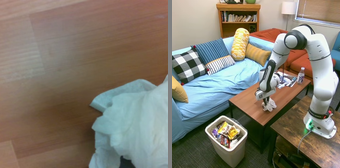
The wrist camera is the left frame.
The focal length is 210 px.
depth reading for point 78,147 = 0.139 m
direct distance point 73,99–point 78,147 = 0.032 m
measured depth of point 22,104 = 0.134 m
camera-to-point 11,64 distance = 0.130 m
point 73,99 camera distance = 0.135 m
